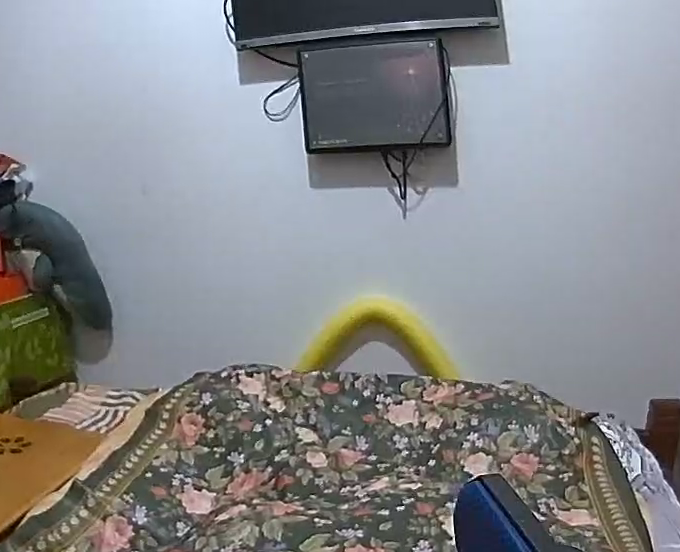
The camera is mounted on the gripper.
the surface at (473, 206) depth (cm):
163.1
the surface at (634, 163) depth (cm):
153.0
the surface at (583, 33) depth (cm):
149.0
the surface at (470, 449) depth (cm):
84.3
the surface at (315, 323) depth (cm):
176.5
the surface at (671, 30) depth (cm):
143.9
